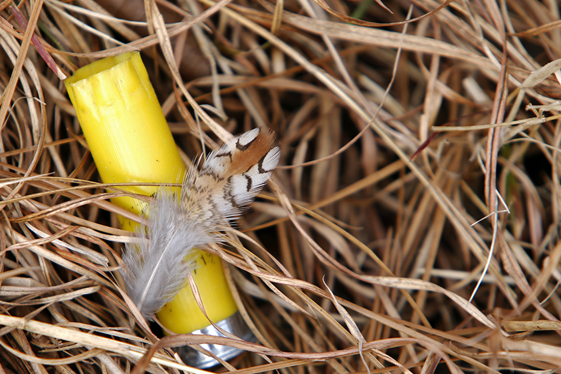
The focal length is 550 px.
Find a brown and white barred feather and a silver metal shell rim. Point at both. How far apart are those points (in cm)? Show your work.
Brown and white barred feather: pixel (195, 217), depth ≈ 11.6 cm
Silver metal shell rim: pixel (217, 349), depth ≈ 12.1 cm
Offset across the image ≈ 3.0 cm
Depth offset = 12.1 − 11.6 = 0.5 cm
Distance = √(offset across the image² + depth offset²) = √(3.0² + 0.5²) = 3.0 cm
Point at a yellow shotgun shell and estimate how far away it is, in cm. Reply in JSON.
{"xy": [143, 160], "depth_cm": 11.8}
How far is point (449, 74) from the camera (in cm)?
14.3
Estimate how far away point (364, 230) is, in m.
0.153
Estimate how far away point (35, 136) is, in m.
0.125
